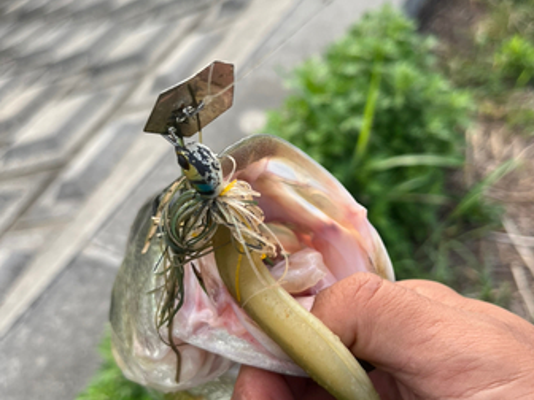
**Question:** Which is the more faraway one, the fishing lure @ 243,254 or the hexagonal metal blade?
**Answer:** fishing lure

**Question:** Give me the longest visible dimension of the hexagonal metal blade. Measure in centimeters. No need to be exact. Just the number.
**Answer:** 3

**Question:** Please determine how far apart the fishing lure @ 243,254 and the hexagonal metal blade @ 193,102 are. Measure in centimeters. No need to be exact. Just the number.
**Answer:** 7

